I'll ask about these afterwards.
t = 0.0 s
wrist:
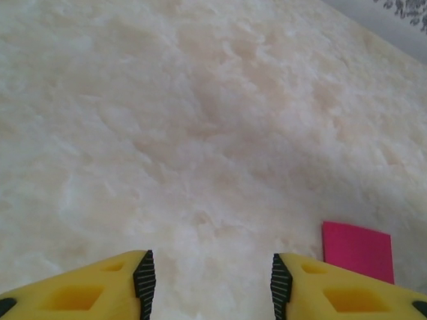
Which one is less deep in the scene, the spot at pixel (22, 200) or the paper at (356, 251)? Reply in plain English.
From the camera's viewpoint, the closer of the spot at pixel (22, 200) and the paper at (356, 251) is the spot at pixel (22, 200).

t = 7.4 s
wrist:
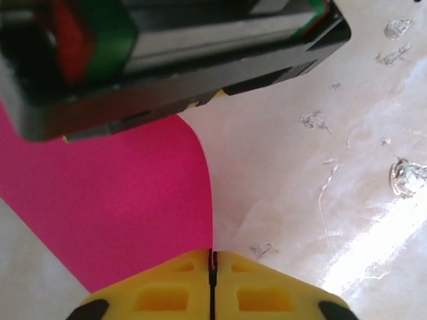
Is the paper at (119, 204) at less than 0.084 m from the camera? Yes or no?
no

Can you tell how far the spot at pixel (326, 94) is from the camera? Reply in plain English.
The spot at pixel (326, 94) has a depth from the camera of 0.126 m.

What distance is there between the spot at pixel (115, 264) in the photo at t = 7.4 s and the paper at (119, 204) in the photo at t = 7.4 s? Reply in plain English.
The distance from the spot at pixel (115, 264) in the photo at t = 7.4 s to the paper at (119, 204) in the photo at t = 7.4 s is 0.026 m.

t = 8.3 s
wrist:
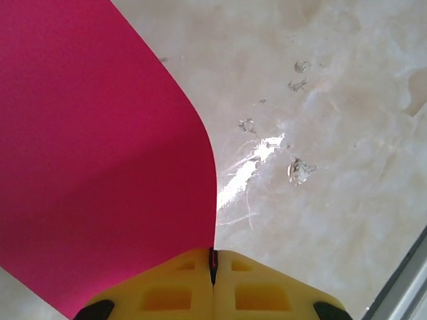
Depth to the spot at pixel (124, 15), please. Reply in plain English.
The spot at pixel (124, 15) sits 0.136 m from the camera.

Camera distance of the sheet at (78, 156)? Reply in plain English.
The distance from the camera to the sheet at (78, 156) is 0.133 m.

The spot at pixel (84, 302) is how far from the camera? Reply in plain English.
The camera's distance to the spot at pixel (84, 302) comes out to 0.138 m.

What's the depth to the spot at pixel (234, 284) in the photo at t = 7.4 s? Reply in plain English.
The camera is separated from the spot at pixel (234, 284) in the photo at t = 7.4 s by 0.071 m.

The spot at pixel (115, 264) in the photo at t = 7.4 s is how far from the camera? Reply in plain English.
The camera is separated from the spot at pixel (115, 264) in the photo at t = 7.4 s by 0.139 m.

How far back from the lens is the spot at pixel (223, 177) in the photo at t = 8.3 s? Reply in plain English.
Measured from the camera, the spot at pixel (223, 177) in the photo at t = 8.3 s is 0.159 m away.

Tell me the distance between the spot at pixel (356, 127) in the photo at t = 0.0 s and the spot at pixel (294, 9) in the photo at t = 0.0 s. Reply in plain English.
The Euclidean distance from the spot at pixel (356, 127) in the photo at t = 0.0 s to the spot at pixel (294, 9) in the photo at t = 0.0 s measures 0.214 m.

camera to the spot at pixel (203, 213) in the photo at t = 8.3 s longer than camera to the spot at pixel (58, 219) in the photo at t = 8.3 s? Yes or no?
yes

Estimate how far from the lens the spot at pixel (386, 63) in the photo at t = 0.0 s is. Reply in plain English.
The spot at pixel (386, 63) in the photo at t = 0.0 s appears at a camera distance of 0.546 m.

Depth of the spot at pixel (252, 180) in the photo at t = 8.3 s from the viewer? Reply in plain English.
The spot at pixel (252, 180) in the photo at t = 8.3 s lies at roughly 0.166 m from the camera.

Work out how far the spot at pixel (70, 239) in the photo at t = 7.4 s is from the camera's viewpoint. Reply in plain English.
The camera depth at the spot at pixel (70, 239) in the photo at t = 7.4 s is 0.142 m.

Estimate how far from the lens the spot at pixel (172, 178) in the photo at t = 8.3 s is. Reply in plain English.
The camera depth at the spot at pixel (172, 178) in the photo at t = 8.3 s is 0.147 m.

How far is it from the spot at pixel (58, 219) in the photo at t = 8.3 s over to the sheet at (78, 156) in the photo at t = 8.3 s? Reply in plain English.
The distance of the spot at pixel (58, 219) in the photo at t = 8.3 s from the sheet at (78, 156) in the photo at t = 8.3 s is about 0.027 m.

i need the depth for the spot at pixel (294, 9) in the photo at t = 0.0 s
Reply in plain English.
The spot at pixel (294, 9) in the photo at t = 0.0 s sits 0.506 m from the camera.

